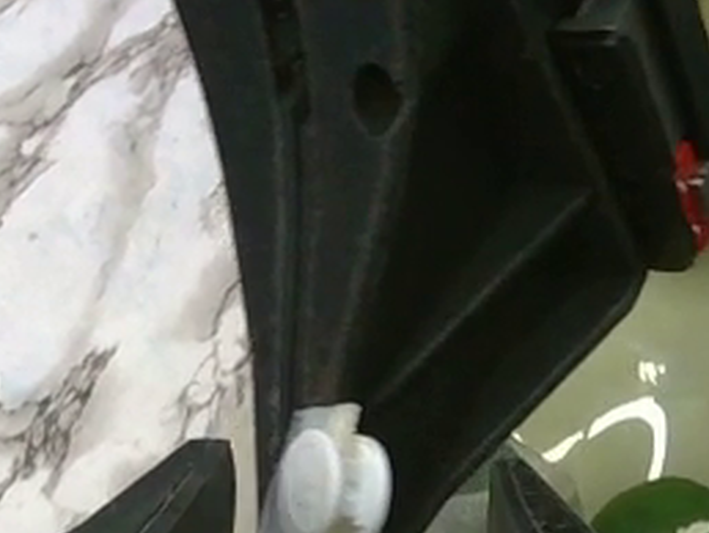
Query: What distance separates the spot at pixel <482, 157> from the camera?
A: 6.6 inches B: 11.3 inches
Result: A
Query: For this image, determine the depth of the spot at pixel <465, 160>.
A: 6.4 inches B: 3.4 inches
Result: A
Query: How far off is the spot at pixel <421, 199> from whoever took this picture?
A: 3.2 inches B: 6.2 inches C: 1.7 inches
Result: B
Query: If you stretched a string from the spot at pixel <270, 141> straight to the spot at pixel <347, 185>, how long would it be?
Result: 0.6 inches
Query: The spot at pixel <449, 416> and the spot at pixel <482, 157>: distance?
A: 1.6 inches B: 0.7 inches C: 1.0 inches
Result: A
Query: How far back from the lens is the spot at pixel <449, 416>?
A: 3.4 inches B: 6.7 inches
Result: B
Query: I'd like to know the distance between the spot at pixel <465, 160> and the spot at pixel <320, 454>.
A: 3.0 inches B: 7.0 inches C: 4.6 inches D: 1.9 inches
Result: D
